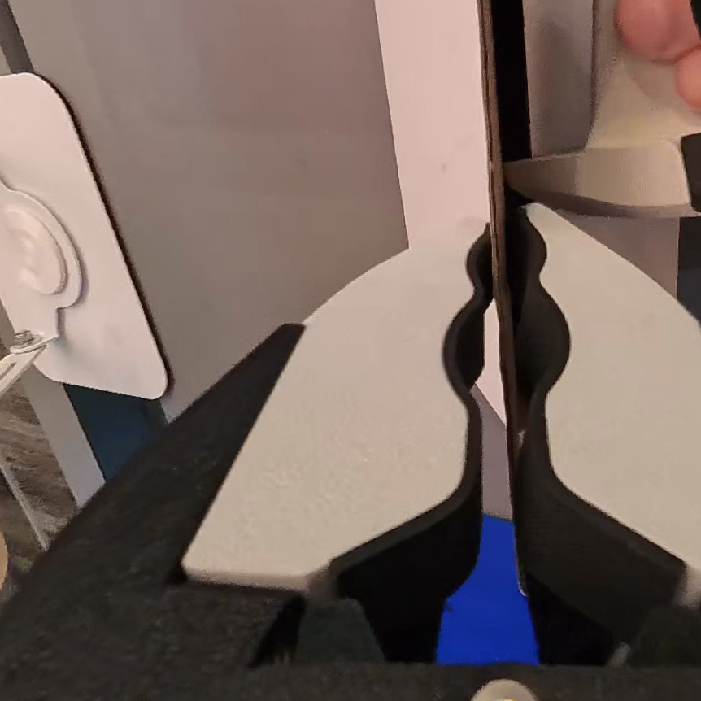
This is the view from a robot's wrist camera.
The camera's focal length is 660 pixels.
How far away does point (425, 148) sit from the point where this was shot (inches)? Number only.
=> 10.5
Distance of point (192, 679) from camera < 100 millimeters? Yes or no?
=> Yes
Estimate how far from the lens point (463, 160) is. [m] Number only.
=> 0.248
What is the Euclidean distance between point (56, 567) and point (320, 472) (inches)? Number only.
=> 1.0
